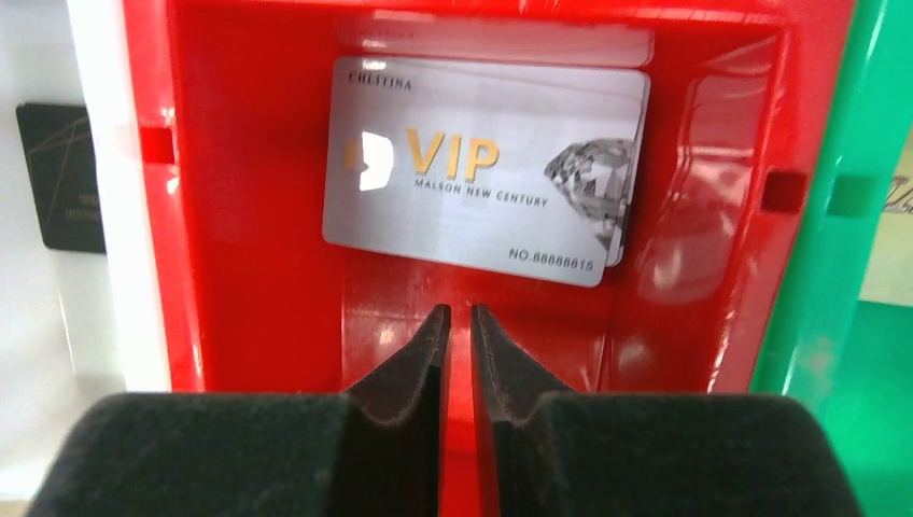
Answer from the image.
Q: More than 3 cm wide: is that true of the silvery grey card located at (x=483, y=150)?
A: Yes
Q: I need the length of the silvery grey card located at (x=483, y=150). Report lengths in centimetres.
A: 8.9 cm
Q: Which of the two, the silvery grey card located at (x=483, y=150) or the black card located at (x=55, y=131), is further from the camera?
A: The black card
